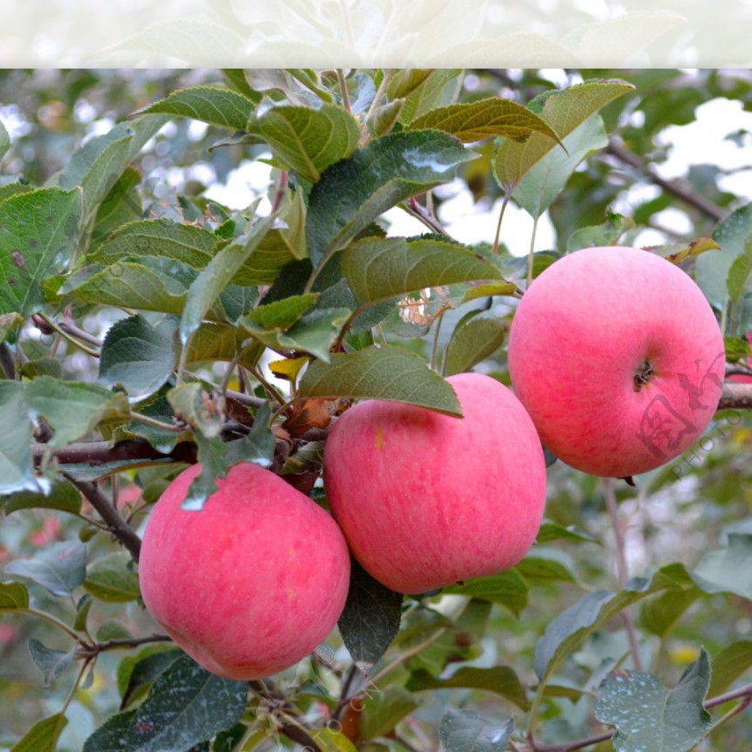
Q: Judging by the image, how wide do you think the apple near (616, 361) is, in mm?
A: 82 millimeters
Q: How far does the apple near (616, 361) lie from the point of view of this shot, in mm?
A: 607 millimeters
